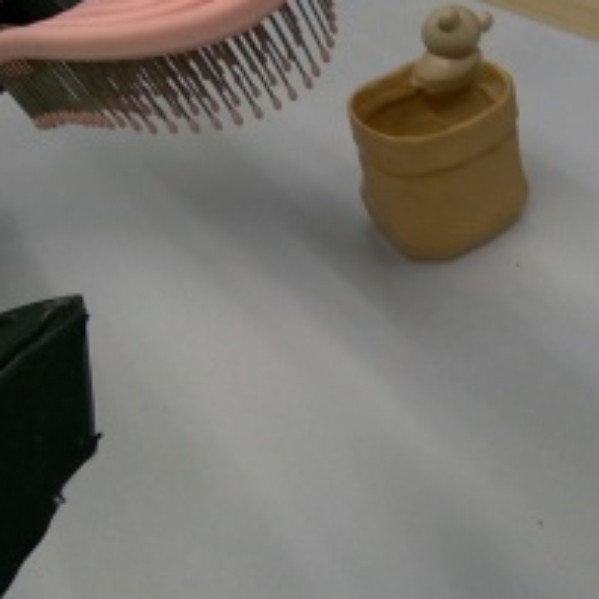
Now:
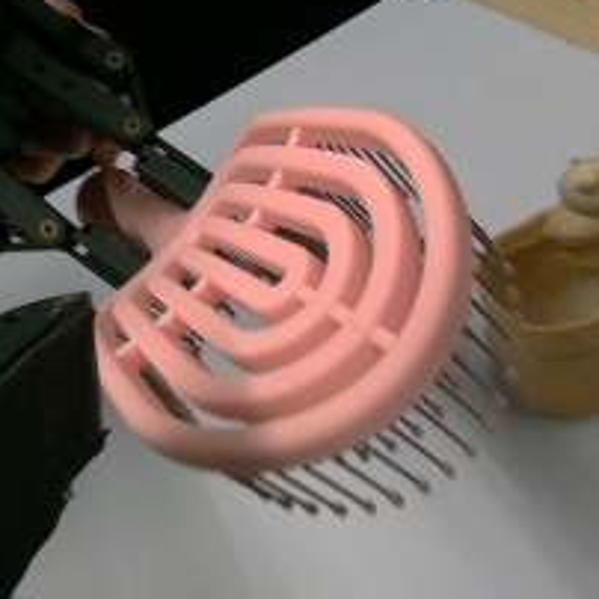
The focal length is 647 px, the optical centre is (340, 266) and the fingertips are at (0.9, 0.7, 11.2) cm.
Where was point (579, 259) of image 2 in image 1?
[443, 118]
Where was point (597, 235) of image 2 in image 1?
[457, 80]
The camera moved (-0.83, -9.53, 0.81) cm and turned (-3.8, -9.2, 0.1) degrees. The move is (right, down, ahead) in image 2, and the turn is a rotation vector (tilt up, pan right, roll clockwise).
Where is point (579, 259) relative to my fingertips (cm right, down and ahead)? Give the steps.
In image 1: (443, 118)
Lens distortion: small
Without the rotation = (443, 118) rotated by (3.8, 9.2, -0.1) degrees = (556, 65)
Disparity in y = 65 - 259 = -194 px
Pixels from centre = 65 - 266 = -201 px
Depth = (focal length * move down - pixels from centre * move ahead) / disparity = (647 * (-9.53) - (-201) * 0.81) / (-194) = (-6165.91 - (-162.81)) / (-194) = -6003.1 / (-194) = 30.9 cm
Right of the camera = (x - centre x) * depth / focal length = (579 - 340) * 30.9 / 647 = 11.4 cm
Down from the camera = (y - centre y) * depth / focal length = (259 - 266) * 30.9 / 647 = -0.3 cm
Offset = (right, down, depth) - fingertips = (11.4, -0.3, 30.9) - (0.9, 0.7, 11.2) = (10.5, -1.0, 19.7) cm
Would the fingertips close on that exact spot? no
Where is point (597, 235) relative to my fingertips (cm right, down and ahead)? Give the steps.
In image 1: (457, 80)
Lens distortion: small
Without the rotation = (457, 80) rotated by (3.8, 9.2, -0.1) degrees = (572, 23)
Disparity in y = 23 - 235 = -212 px
Pixels from centre = 23 - 266 = -243 px
Depth = (focal length * move down - pixels from centre * move ahead) / disparity = (647 * (-9.53) - (-243) * 0.81) / (-212) = (-6165.91 - (-196.83)) / (-212) = -5969.08 / (-212) = 28.2 cm
Right of the camera = (x - centre x) * depth / focal length = (597 - 340) * 28.2 / 647 = 11.2 cm
Down from the camera = (y - centre y) * depth / focal length = (235 - 266) * 28.2 / 647 = -1.4 cm
Offset = (right, down, depth) - fingertips = (11.2, -1.4, 28.2) - (0.9, 0.7, 11.2) = (10.3, -2.1, 17.0) cm
Would the fingertips close on that exact spot? no
